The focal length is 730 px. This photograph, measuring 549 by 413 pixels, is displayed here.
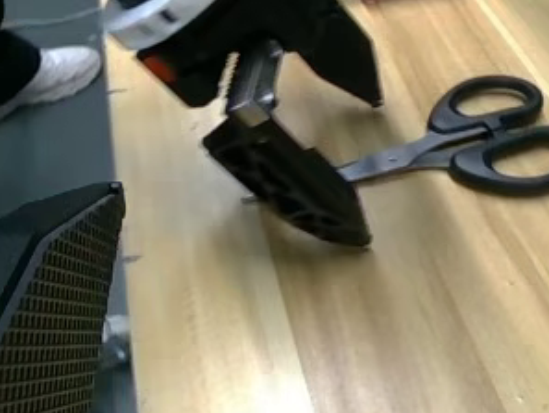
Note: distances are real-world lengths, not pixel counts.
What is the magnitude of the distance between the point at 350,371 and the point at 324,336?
0.050 feet

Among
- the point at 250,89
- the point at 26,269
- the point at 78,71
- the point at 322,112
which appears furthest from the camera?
the point at 78,71

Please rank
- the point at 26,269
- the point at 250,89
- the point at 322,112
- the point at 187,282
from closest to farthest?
1. the point at 26,269
2. the point at 250,89
3. the point at 187,282
4. the point at 322,112

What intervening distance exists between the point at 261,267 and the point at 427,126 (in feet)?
0.312

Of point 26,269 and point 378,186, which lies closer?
point 26,269

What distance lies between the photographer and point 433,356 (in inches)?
9.67

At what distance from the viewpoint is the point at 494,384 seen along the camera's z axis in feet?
0.781

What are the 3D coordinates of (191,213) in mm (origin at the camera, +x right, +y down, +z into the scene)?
(-33, 2, 290)

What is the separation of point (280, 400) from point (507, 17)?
8.78 inches

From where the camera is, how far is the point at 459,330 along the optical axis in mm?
251

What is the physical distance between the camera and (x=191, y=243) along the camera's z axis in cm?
28.2

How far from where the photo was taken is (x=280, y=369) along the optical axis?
0.814 feet

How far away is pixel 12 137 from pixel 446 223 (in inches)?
42.22

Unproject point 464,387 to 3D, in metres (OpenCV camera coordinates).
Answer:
(0.061, 0.058, 0.239)

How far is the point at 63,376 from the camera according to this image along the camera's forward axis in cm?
8.2

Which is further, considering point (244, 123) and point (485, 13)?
point (485, 13)

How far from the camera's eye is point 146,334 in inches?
10.23

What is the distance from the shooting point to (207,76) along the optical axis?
241 mm

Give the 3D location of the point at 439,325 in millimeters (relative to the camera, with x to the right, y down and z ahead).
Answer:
(56, 40, 253)

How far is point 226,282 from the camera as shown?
27.0 cm

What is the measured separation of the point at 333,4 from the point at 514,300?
0.422 feet

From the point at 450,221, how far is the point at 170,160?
0.117 metres
